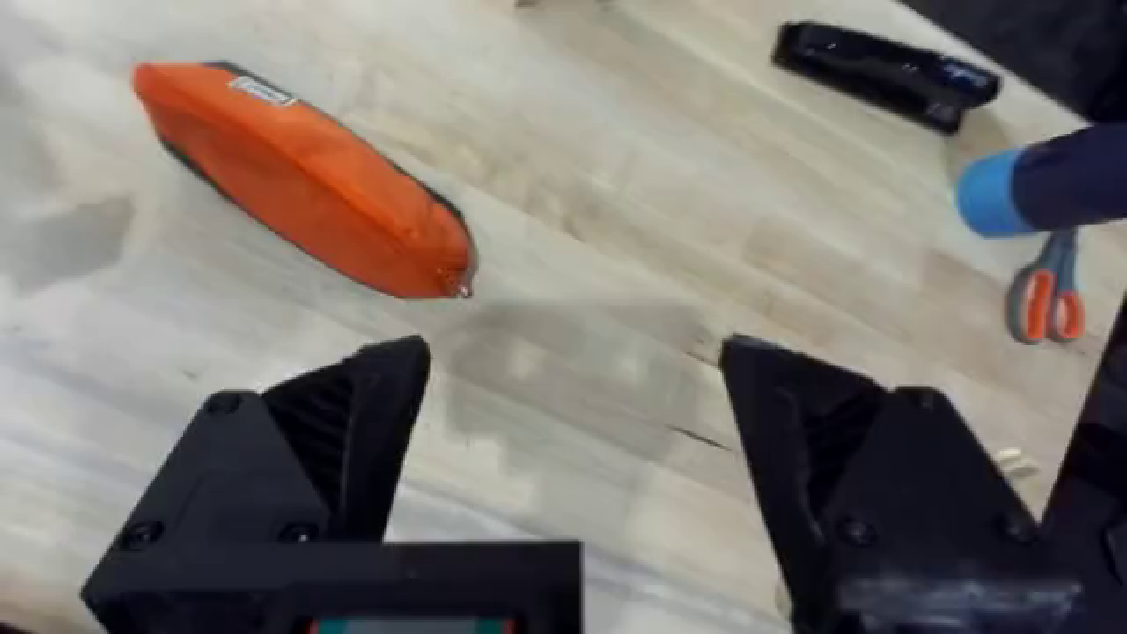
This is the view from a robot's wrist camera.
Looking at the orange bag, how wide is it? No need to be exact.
approx. 0.08 m
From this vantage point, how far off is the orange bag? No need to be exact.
approx. 0.38 m
